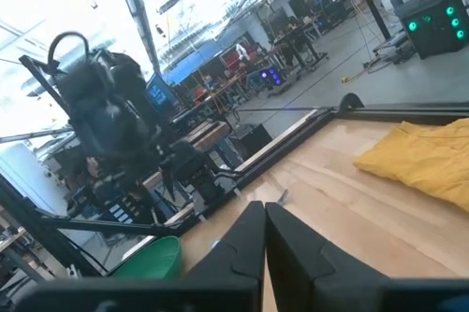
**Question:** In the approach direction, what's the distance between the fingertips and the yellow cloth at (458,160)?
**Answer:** Approx. 23.7 cm

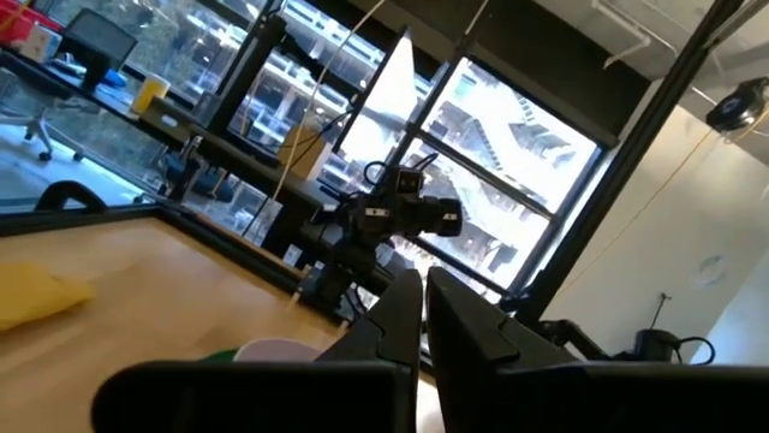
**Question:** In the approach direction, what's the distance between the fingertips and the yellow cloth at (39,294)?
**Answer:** Approx. 21.2 cm

